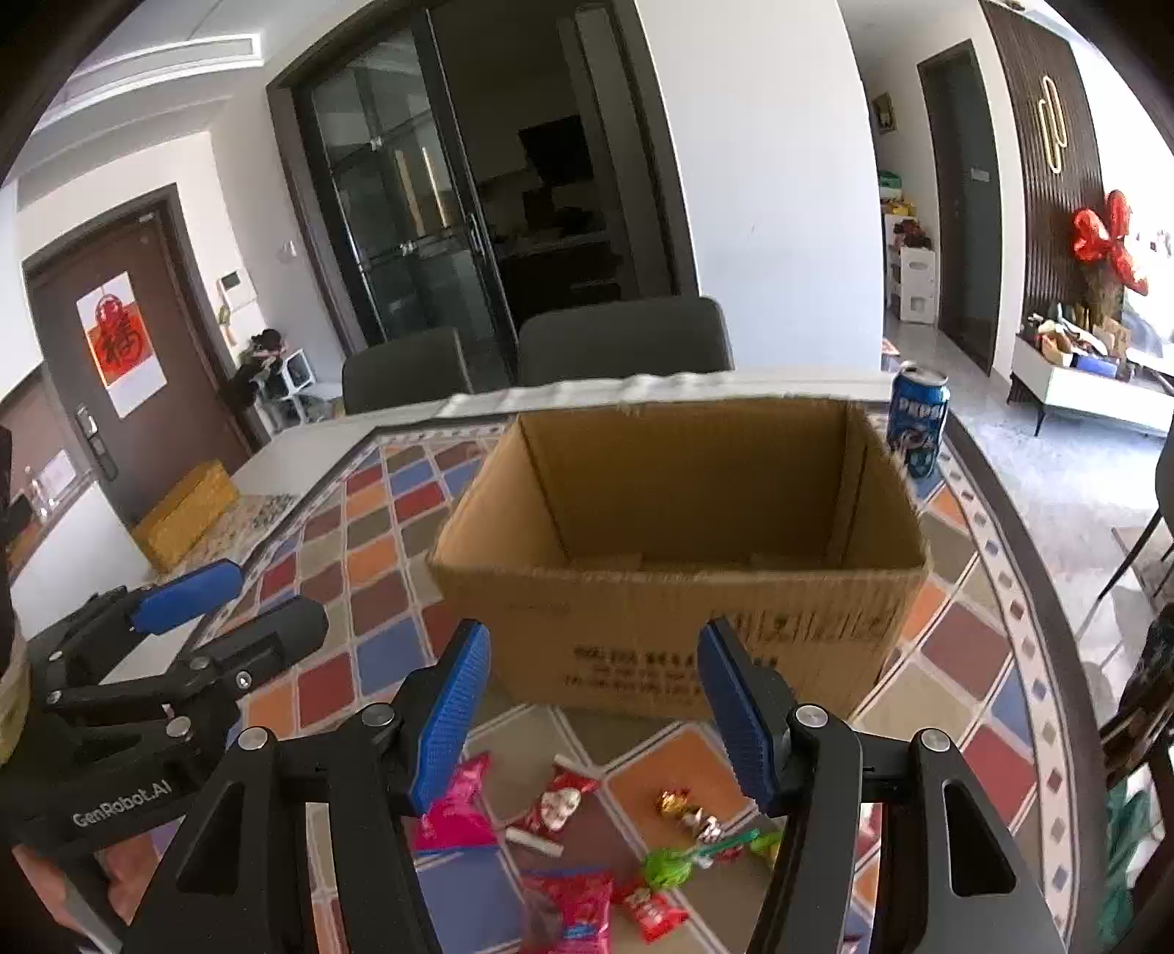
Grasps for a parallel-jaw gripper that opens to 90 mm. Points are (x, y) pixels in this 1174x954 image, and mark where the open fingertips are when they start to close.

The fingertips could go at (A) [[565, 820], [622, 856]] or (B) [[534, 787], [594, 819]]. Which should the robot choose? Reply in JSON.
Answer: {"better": "B", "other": "finger_hits_object"}

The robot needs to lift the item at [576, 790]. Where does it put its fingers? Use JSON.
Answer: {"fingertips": [[528, 794], [589, 826]]}

